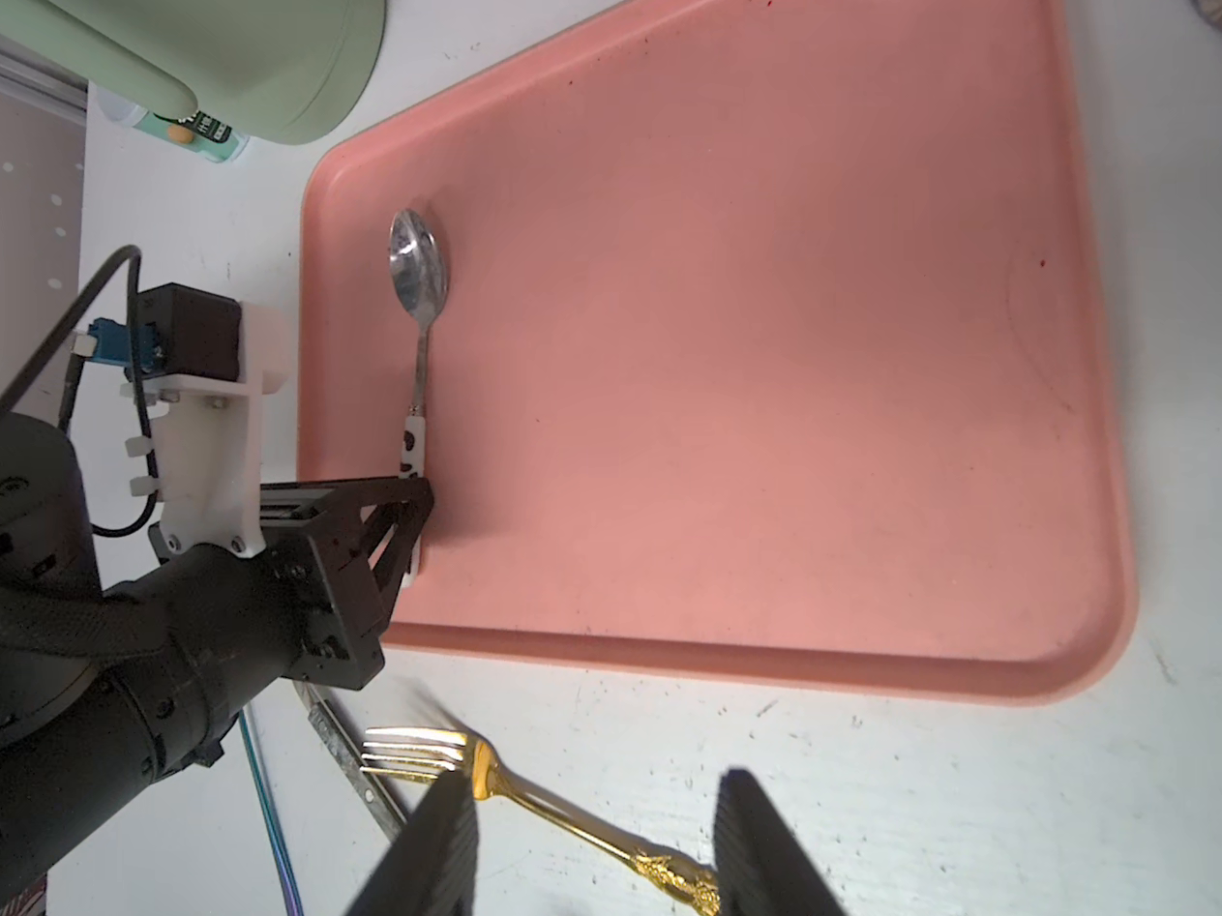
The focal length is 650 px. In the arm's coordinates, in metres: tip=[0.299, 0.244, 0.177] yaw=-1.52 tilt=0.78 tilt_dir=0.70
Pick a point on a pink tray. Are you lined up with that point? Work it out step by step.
Pink tray: pixel (778, 465)
Where the gripper would land, going straight down: (828, 639)
Offset right in the picture ≈ -0.016 m
Offset up in the picture ≈ 0.060 m
Picture right, in the arm's axes = (cos(yaw), sin(yaw)) = (cos(-1.52), sin(-1.52)) = (0.051, -0.999)
Picture up, in the arm's axes = (-sin(yaw), cos(yaw)) = (0.999, 0.051)
Move = offset right × picture right + offset up × picture up = -0.016 × (0.051, -0.999) + 0.060 × (0.999, 0.051) = (0.059, 0.019) m
Goal = tip + move = (0.299, 0.244) + (0.059, 0.019) = (0.358, 0.263) m
Length of the move = √(0.059² + 0.019²) = 0.062 m
Lined up (within 0.02 m)? 0.062 ≥ 0.02, so no
